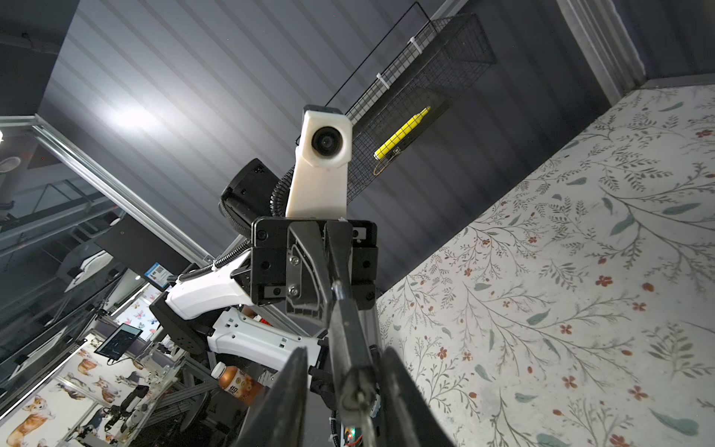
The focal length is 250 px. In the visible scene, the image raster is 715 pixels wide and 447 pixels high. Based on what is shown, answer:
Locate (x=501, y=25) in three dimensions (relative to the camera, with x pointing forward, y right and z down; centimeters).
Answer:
(52.5, 33.0, -37.8)

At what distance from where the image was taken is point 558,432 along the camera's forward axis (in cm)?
27.4

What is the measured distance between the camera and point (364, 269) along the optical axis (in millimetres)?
213

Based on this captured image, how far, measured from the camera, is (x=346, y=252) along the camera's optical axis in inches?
6.16

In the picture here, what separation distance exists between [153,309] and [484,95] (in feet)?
2.497

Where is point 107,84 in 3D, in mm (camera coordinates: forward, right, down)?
(579, -548, -289)

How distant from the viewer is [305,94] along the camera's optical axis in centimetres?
57.2

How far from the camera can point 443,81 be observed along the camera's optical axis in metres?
0.551

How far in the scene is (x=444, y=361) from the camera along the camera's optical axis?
42.9 cm

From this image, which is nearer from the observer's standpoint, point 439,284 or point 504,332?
point 504,332

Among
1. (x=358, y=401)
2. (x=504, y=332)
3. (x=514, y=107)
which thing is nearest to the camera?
(x=358, y=401)

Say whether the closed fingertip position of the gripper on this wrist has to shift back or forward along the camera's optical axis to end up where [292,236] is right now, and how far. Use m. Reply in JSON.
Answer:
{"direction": "forward", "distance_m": 0.085}

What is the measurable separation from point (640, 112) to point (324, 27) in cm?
61.7

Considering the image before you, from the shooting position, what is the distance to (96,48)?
0.553 m

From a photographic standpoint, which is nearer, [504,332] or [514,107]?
[504,332]

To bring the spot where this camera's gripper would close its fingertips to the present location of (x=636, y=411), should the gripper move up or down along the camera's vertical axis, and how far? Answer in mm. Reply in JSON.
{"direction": "down", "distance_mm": 126}

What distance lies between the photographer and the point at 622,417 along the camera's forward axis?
0.819 feet

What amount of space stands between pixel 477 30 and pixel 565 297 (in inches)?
18.55

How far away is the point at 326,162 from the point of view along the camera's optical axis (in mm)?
175

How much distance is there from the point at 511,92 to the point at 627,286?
431 millimetres

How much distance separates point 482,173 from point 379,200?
0.871 ft

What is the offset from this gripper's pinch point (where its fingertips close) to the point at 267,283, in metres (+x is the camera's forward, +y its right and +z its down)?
(0.098, -0.058, -0.004)

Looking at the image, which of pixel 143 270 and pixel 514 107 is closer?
pixel 514 107

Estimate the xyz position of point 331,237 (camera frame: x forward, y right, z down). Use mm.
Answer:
(167, -9, 12)

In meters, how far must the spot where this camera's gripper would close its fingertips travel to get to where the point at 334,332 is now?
0.010

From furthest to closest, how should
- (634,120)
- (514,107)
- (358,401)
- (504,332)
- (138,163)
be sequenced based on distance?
(138,163)
(514,107)
(634,120)
(504,332)
(358,401)

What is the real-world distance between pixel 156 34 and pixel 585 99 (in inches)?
37.85
